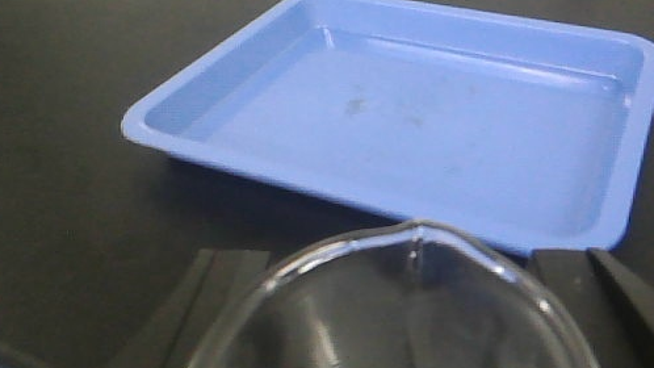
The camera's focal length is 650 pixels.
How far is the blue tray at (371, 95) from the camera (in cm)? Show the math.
Actual size ≈ 32.0 cm
Opposite edges: (204, 56), (640, 160)
Apparent size = √((640 − 204)² + (160 − 56)²) = 448 px
Depth = focal length × actual size ÷ apparent size = 650 × 32.0 ÷ 448 = 46.4 cm
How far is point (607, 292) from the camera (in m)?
0.105
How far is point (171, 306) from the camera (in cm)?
9.7
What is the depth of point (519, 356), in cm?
9.6
